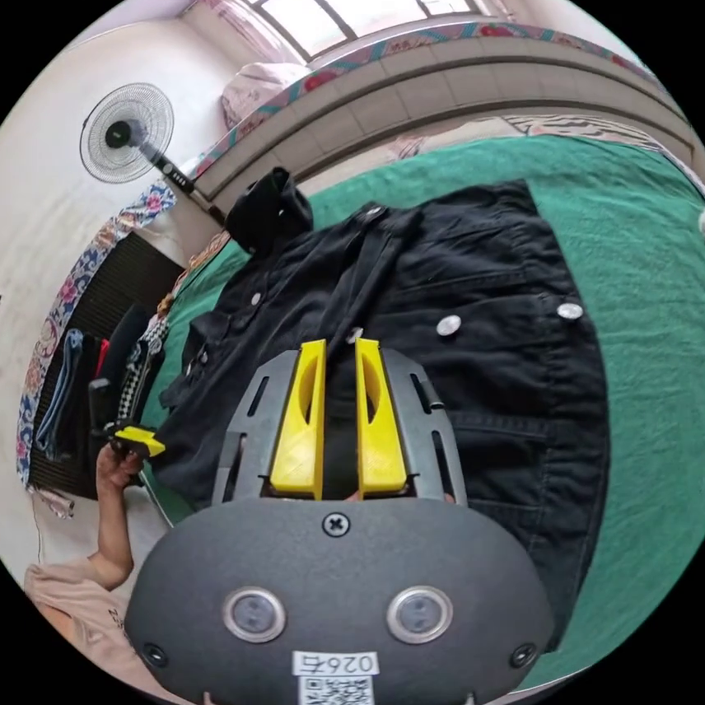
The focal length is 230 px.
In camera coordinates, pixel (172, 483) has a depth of 19.9 inches.
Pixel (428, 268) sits 17.8 inches from the camera.
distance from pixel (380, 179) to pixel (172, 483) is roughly 50.5 inches
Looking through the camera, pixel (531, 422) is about 10.4 inches away.
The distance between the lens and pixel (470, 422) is 12.4 inches.
